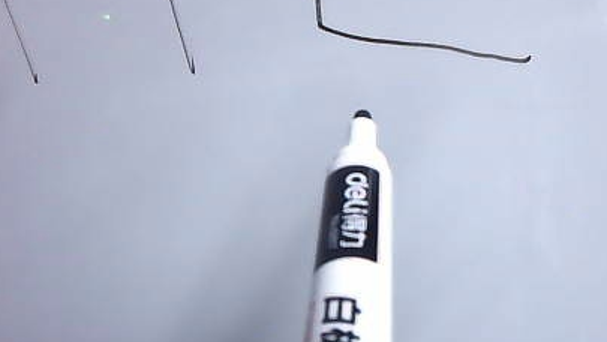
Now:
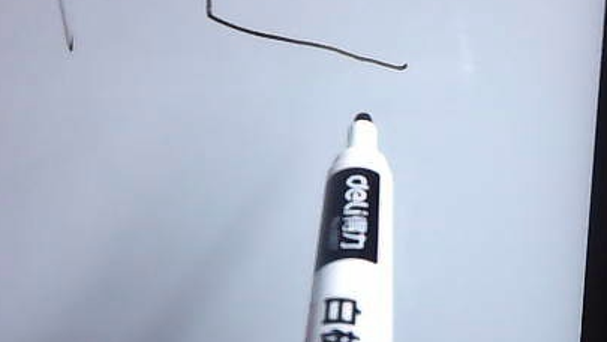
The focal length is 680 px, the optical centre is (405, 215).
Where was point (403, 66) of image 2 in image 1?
[527, 59]
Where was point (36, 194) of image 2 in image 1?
[176, 211]
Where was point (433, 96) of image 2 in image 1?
[563, 87]
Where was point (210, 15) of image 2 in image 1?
[320, 25]
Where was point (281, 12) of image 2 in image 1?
[391, 14]
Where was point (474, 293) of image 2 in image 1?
out of view
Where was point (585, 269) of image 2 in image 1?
out of view
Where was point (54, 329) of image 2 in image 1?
[205, 333]
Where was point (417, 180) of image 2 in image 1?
[549, 178]
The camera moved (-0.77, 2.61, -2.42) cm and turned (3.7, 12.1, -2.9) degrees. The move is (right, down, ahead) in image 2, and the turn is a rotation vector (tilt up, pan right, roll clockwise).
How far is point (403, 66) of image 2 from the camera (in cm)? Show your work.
Same point in image 1: (527, 59)
Lens distortion: small
Corrected for the turn = (527, 59) rotated by (-3.7, -12.1, 2.9) degrees = (388, 109)
Disparity in y = 109 - 66 = 43 px
Pixels from centre = 109 - 215 = -106 px
Depth = (focal length · move down - pixels from centre · move ahead) / disparity = (680 · 2.61 - (-106) · (-2.42)) / 43 = (1774.8 - 256.52) / 43 = 1518.28 / 43 = 35.3 cm
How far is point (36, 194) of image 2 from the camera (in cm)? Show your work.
Same point in image 1: (176, 211)
Lens distortion: small
Corrected for the turn = (176, 211) rotated by (-3.7, -12.1, 2.9) degrees = (0, 240)
Disparity in y = 240 - 194 = 46 px
Pixels from centre = 240 - 215 = 25 px
Depth = (focal length · move down - pixels from centre · move ahead) / disparity = (680 · 2.61 - 25 · (-2.42)) / 46 = (1774.8 - (-60.5)) / 46 = 1835.3 / 46 = 39.9 cm
